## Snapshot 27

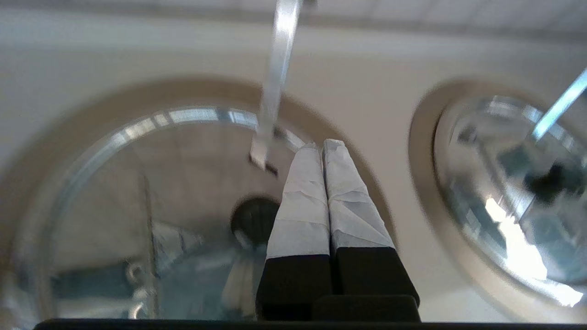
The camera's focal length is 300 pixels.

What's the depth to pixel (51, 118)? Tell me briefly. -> Somewhere near 0.25 m.
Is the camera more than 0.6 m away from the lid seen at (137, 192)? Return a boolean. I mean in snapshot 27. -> false
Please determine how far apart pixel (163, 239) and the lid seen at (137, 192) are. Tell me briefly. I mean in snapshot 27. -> About 0.05 m apart.
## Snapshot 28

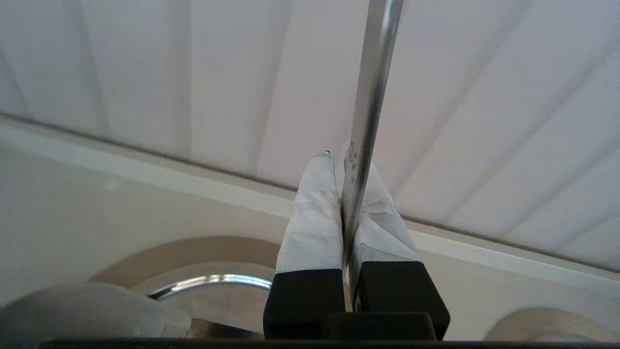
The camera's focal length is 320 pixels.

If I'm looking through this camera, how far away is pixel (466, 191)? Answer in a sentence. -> It's 0.34 m away.
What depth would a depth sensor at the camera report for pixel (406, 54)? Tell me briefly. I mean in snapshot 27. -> Roughly 0.40 m.
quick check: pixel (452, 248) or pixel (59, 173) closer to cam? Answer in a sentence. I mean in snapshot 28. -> The closer one is pixel (59, 173).
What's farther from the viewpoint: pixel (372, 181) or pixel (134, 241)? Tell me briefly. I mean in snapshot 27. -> pixel (372, 181)
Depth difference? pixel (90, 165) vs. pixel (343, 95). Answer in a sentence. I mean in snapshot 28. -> It's 0.06 m farther away.
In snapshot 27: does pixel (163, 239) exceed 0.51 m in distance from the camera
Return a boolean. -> false
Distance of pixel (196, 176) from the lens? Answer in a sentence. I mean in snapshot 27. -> Its depth is about 0.27 m.
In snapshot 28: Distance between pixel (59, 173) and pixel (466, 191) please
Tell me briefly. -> About 0.43 m, straight-line.
